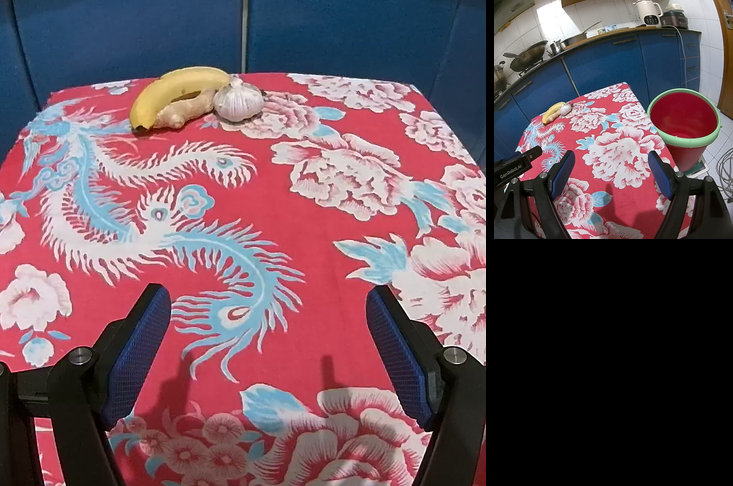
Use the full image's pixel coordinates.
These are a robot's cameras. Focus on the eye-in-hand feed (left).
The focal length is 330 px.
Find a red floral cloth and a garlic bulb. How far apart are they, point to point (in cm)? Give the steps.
Red floral cloth: at (332, 263), depth ≈ 23.5 cm
Garlic bulb: at (238, 100), depth ≈ 33.6 cm
Difference in the image plane ≈ 17.1 cm
Depth difference = 33.6 − 23.5 = 10.1 cm
Distance = √(difference in the image plane² + depth difference²) = √(17.1² + 10.1²) = 19.9 cm
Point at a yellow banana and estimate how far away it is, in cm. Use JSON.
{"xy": [172, 87], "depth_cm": 35.7}
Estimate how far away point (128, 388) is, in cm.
7.3
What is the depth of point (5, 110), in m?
0.423
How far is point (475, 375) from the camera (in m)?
0.061
